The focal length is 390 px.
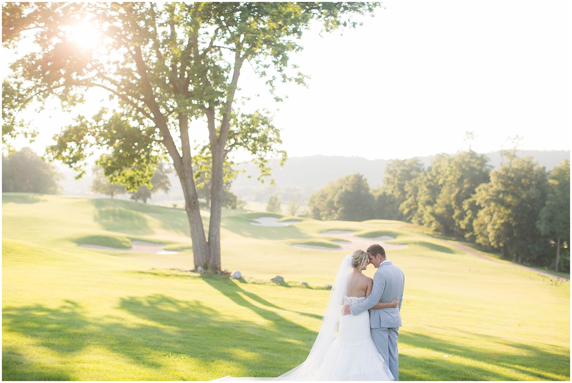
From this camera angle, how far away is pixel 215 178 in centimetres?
1778

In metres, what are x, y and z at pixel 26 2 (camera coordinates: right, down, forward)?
(-8.15, -5.93, 12.40)

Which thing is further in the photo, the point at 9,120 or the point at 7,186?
the point at 7,186

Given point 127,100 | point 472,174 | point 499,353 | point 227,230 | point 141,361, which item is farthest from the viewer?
point 472,174

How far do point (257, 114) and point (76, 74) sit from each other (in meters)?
7.70

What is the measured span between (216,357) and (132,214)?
118 feet

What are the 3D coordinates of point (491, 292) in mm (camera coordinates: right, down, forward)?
(10567, 5181, 20297)

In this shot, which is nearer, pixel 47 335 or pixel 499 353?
pixel 47 335

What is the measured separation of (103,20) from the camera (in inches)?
559

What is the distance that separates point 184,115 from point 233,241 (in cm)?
1914

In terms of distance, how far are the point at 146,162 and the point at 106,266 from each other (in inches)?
204

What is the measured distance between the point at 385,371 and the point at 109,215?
37.8m

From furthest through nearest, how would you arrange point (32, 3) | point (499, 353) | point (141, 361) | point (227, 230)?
1. point (227, 230)
2. point (32, 3)
3. point (499, 353)
4. point (141, 361)

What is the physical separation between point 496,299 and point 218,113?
14.9m

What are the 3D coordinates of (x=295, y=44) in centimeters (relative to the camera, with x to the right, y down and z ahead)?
(35, -550, 1474)

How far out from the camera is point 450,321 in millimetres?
12141

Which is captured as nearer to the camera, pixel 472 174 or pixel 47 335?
pixel 47 335

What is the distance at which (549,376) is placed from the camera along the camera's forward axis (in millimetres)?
7141

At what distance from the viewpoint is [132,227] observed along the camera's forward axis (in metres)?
35.9

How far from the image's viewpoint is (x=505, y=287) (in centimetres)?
2180

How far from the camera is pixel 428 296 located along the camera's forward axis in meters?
17.5

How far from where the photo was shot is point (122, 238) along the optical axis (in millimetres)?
28812

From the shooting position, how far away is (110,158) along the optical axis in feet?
59.0
